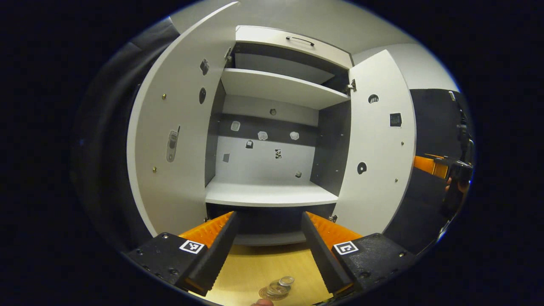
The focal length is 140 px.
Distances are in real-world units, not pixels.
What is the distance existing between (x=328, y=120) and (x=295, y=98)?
7.40 inches

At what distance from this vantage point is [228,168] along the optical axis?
23.74 inches

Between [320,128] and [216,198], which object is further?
[320,128]

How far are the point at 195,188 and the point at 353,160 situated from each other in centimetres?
46.1

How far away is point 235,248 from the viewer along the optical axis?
42.7 cm

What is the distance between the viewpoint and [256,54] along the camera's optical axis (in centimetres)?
40.0

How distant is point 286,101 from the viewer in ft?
1.994

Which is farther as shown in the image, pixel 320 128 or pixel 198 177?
pixel 320 128

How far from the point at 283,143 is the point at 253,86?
324mm

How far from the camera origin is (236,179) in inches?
22.81

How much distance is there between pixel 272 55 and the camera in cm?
40.9

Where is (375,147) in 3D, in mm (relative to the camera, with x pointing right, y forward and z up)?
(297, 302, 25)

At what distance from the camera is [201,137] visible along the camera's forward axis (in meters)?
0.278

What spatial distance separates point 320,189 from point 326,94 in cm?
43.7

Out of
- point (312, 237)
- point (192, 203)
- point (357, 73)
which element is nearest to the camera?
point (312, 237)

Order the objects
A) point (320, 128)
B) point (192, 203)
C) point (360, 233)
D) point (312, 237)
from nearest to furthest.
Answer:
point (312, 237) → point (192, 203) → point (360, 233) → point (320, 128)

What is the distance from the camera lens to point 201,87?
21.0 centimetres

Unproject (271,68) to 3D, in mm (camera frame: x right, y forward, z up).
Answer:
(3, 531, 475)

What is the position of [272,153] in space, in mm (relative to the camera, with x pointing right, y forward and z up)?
(5, 635, 12)

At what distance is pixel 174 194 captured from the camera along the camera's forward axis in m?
0.163

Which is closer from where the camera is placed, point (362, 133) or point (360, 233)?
point (360, 233)

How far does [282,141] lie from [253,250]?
0.579 metres

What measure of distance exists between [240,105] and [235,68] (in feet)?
0.782
